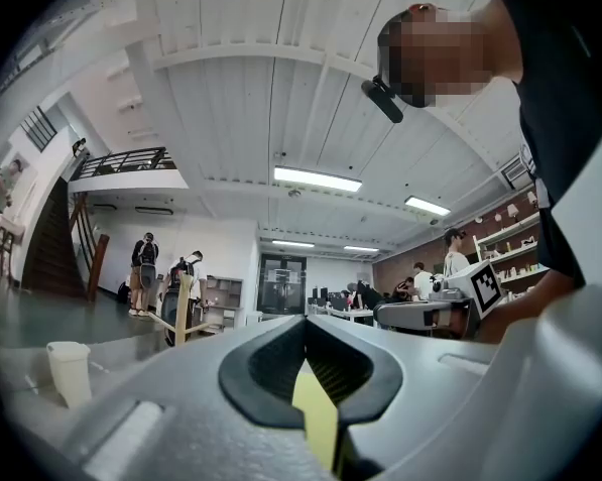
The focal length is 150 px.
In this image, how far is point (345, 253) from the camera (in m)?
5.317

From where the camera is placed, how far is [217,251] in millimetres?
3455

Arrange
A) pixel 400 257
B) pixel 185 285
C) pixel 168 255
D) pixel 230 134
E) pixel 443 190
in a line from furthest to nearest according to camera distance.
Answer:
1. pixel 400 257
2. pixel 168 255
3. pixel 443 190
4. pixel 230 134
5. pixel 185 285

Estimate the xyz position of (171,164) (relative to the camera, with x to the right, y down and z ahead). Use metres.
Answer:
(-2.921, -1.716, 2.647)

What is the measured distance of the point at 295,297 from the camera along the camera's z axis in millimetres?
4923

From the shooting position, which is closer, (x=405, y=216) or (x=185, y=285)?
(x=185, y=285)

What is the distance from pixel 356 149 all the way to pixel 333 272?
13.522 feet

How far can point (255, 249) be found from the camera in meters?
4.150

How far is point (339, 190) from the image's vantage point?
9.236ft

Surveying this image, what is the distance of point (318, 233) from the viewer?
468.5 centimetres

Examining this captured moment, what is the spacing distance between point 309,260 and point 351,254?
1.591m

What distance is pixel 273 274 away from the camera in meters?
5.061

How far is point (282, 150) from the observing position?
6.731 feet

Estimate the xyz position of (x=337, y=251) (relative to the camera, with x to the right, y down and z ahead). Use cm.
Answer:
(125.0, 38.2, 513.8)

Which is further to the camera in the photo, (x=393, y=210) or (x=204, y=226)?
(x=204, y=226)

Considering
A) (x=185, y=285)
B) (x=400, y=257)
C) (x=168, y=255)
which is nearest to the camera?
(x=185, y=285)

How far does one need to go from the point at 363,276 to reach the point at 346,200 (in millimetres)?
3531

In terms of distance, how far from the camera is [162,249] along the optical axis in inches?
125.11

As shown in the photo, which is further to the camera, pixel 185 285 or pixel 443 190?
pixel 443 190

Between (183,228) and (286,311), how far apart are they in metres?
3.973

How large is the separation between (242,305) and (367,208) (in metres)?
3.448

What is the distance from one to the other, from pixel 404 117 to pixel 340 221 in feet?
9.100

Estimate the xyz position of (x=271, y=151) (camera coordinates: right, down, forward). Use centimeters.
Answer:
(-44.0, -132.6, 207.1)
